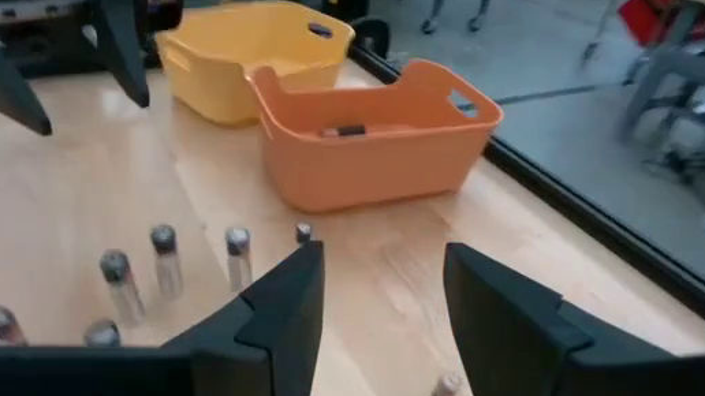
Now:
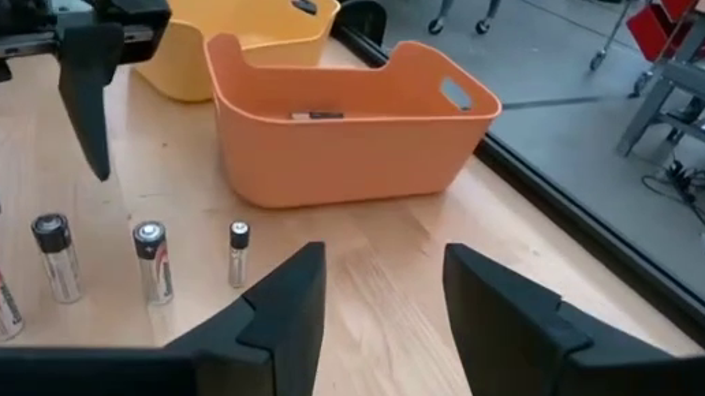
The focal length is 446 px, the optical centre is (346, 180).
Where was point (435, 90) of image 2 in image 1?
[443, 102]
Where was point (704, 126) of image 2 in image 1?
[696, 108]
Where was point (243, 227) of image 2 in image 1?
[307, 228]
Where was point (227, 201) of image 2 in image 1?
[279, 209]
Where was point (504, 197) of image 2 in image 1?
[511, 190]
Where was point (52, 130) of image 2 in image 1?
[123, 158]
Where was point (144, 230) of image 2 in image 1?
[233, 234]
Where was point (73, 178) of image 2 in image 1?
[150, 197]
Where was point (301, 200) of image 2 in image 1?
[341, 204]
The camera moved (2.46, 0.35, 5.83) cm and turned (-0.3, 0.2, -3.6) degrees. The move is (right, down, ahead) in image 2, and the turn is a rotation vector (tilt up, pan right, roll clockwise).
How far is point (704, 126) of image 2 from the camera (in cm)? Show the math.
In image 1: (696, 108)
Lens distortion: small
Without the rotation = (696, 108) rotated by (0.3, -0.2, 3.6) degrees = (698, 128)
Parallax in x = 698 - 704 = -6 px, too small to triangulate
Depth ≈ 242.1 cm
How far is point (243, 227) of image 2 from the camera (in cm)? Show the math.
In image 1: (307, 228)
Lens distortion: small
Without the rotation = (307, 228) rotated by (0.3, -0.2, 3.6) degrees = (303, 223)
Parallax in x = 303 - 243 = 60 px
Pixels from centre = 303 - 346 = -43 px
Depth = (focal length · move right - pixels from centre · move ahead) / parallax = (446 · 2.46 - (-43) · 5.83) / 60 = (1097.16 - (-250.69)) / 60 = 1347.85 / 60 = 22.5 cm
